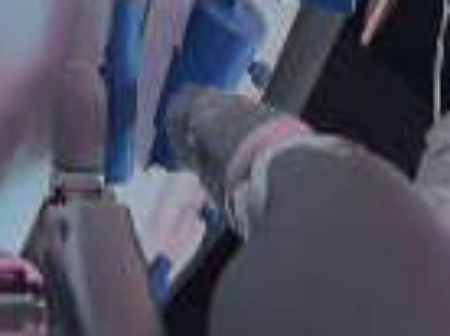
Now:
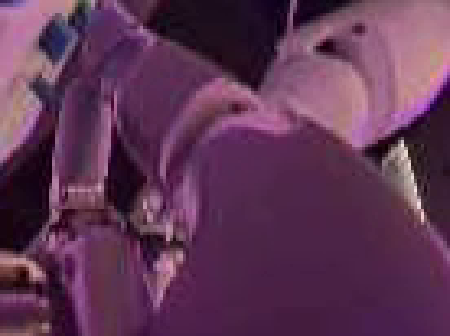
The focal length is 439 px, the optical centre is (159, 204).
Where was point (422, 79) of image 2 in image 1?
out of view
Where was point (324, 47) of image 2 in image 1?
out of view
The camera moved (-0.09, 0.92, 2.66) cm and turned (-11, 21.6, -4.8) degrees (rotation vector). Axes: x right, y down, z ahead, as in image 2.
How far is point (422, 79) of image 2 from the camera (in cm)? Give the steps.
Same point in image 1: out of view, so can't triangulate
Depth ≈ 37.7 cm
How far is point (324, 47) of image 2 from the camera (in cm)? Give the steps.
Same point in image 1: out of view, so can't triangulate
Depth ≈ 36.5 cm
